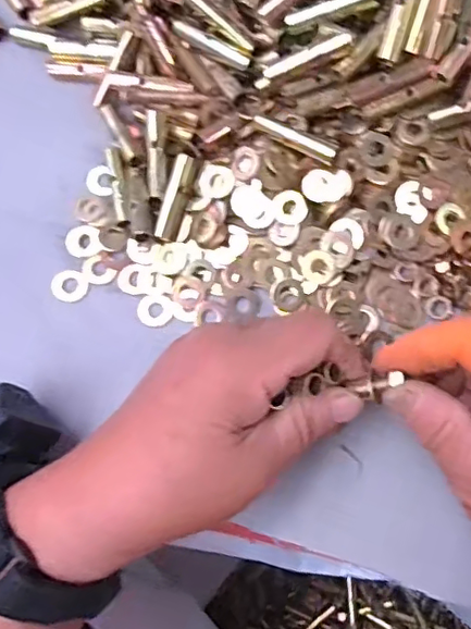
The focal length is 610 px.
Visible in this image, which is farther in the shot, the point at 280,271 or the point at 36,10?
the point at 36,10

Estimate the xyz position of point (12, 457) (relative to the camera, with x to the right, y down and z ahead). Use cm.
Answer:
(-9.1, 6.0, 27.5)

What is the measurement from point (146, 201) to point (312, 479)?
0.528 ft

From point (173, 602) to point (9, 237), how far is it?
24.7 cm

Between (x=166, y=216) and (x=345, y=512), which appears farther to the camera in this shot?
(x=166, y=216)

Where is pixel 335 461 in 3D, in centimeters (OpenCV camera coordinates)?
(4.8, 7.0, 28.5)

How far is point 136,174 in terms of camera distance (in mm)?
326

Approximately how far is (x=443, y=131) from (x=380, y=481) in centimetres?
17.3

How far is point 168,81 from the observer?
332 millimetres

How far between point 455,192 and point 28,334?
22.0 cm

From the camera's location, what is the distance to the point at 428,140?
0.949ft

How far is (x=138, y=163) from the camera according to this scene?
324 millimetres

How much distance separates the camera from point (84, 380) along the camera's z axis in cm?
30.9

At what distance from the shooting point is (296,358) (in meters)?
0.240

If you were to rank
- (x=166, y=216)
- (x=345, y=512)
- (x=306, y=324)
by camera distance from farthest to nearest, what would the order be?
(x=166, y=216), (x=345, y=512), (x=306, y=324)

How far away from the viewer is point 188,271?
1.045 ft

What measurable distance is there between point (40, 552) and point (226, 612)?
42.8cm

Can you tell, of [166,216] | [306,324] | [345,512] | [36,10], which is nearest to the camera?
[306,324]

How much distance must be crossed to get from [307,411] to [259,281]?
8.5cm

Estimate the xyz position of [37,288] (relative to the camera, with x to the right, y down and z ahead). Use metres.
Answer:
(-0.095, -0.012, 0.324)

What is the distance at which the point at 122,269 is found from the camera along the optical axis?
0.325 metres

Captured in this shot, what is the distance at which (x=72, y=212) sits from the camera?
335 mm
